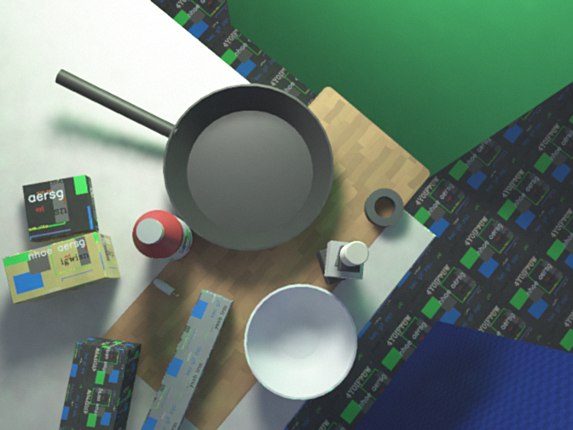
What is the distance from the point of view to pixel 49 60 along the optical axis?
82.3 centimetres

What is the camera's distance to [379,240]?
80.0 cm

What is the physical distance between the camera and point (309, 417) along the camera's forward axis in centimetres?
153.8

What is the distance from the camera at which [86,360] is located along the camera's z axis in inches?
27.60

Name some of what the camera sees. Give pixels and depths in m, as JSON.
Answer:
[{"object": "box", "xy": [60, 268], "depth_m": 0.717}, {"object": "plug", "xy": [165, 287], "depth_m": 0.774}, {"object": "cylinder", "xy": [354, 253], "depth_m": 0.584}, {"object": "bowl", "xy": [300, 341], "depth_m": 0.776}]

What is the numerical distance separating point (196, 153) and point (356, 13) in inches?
19.69

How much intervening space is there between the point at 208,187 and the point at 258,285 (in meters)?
0.162

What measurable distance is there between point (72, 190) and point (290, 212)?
31.0 centimetres

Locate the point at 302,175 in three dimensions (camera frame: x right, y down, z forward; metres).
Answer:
(0.024, -0.059, 0.805)

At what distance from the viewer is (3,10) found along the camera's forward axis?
2.724 feet

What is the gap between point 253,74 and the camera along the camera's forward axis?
1656mm

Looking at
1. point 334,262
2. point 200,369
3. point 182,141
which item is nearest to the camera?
point 334,262

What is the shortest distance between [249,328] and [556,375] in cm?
50.5

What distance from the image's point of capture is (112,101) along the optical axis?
29.69 inches

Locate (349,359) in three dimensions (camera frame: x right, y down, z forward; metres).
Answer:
(0.086, 0.197, 0.735)

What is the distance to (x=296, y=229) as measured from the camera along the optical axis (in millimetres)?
762

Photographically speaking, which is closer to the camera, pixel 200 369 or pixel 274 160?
pixel 200 369
